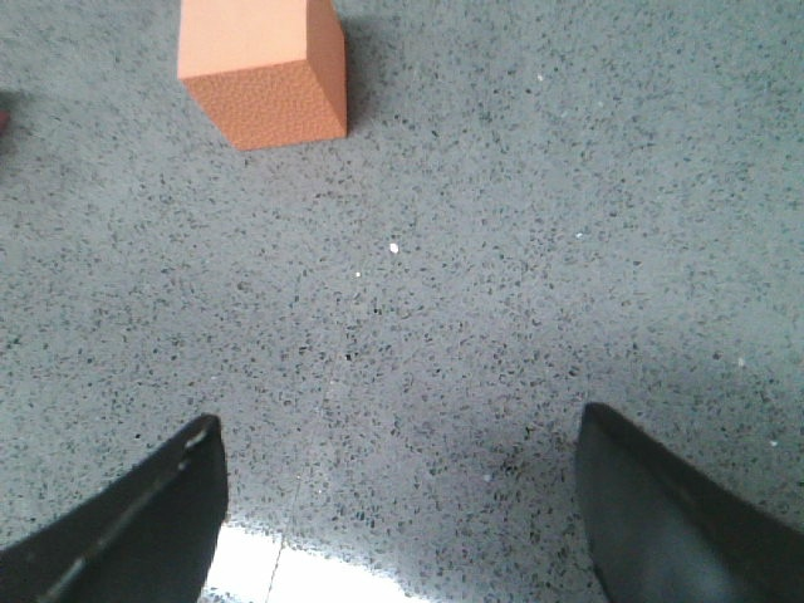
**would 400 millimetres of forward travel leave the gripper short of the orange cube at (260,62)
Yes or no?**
no

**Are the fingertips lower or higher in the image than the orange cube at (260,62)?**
lower

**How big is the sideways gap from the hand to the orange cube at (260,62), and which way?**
6.3 centimetres left

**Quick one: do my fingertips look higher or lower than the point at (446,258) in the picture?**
lower

